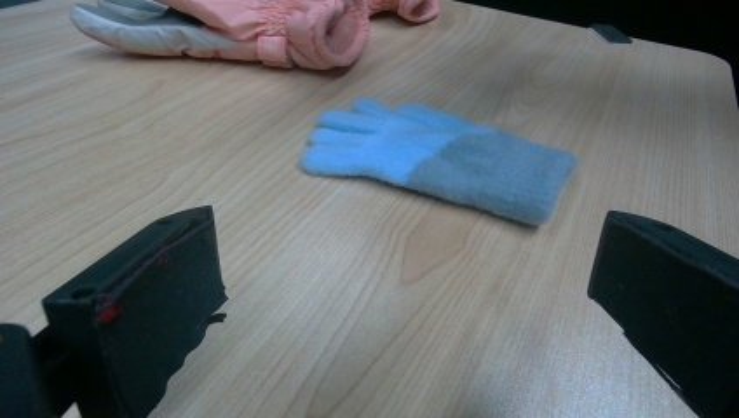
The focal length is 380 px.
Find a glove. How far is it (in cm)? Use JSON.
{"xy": [413, 147], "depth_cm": 18.8}
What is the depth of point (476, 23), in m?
0.37
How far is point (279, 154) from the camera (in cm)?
20.4
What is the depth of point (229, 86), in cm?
26.0
